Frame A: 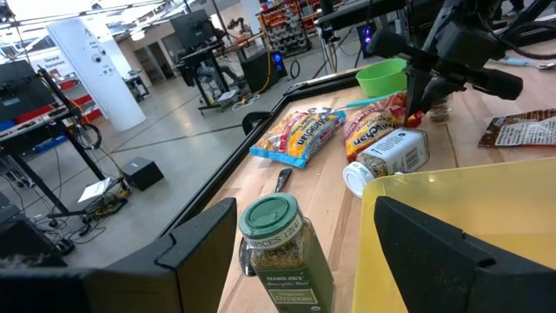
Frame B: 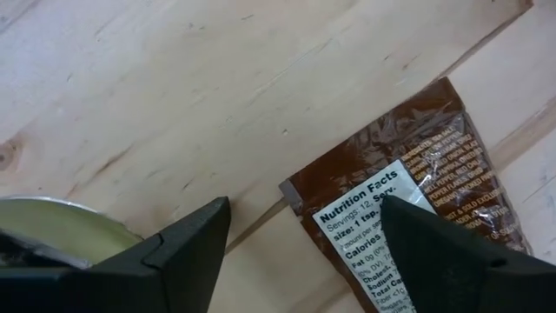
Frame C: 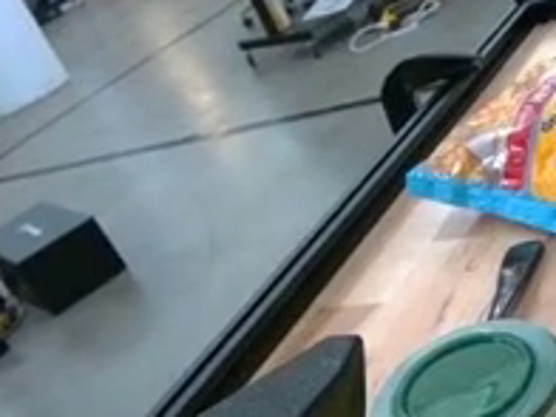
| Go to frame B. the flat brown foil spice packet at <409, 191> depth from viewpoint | 0.10 m |
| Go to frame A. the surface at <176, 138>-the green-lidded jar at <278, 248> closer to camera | The green-lidded jar at <278, 248> |
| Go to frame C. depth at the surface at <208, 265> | 3.09 m |
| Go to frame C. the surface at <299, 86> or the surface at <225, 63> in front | The surface at <299, 86> |
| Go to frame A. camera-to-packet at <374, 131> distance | 0.38 m |
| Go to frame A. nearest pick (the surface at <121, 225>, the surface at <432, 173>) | The surface at <432, 173> |
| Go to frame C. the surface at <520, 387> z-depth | 0.19 m |
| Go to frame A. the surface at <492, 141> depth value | 0.34 m |
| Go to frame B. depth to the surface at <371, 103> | 0.09 m |
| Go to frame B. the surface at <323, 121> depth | 0.10 m |
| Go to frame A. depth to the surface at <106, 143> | 5.14 m |
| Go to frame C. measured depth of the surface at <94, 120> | 5.39 m |
